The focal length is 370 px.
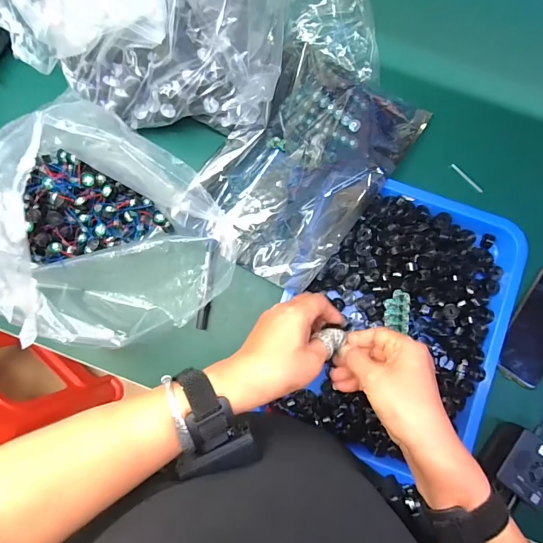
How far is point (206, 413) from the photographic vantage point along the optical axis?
281 millimetres

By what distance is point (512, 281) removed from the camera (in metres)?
0.516

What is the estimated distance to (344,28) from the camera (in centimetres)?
56.6

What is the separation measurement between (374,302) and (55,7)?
0.511 meters

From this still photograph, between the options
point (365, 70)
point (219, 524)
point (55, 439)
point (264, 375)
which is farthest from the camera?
point (365, 70)

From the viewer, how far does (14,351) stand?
1.267 m

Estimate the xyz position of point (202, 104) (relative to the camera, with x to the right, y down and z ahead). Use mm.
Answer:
(-94, -227, 504)

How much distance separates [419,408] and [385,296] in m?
0.226

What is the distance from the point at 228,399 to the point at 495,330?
40.6 centimetres

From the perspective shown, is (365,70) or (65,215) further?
(365,70)

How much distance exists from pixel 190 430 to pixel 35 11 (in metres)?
0.442

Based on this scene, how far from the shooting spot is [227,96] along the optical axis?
0.504 meters

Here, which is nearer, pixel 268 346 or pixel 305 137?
pixel 268 346

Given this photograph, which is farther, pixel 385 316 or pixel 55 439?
pixel 385 316

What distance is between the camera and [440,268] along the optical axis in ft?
1.610

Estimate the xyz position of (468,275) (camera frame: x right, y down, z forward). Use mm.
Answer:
(280, 6, 527)

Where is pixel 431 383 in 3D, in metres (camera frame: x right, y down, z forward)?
(0.138, 0.096, 0.319)

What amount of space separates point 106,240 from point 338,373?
14.92 inches

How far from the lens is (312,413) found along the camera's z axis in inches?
19.85

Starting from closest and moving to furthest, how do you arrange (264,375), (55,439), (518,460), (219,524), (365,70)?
(219,524) → (55,439) → (264,375) → (518,460) → (365,70)

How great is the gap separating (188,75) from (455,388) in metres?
0.554

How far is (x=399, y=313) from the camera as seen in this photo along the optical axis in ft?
1.669

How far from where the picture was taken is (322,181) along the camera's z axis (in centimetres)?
54.0
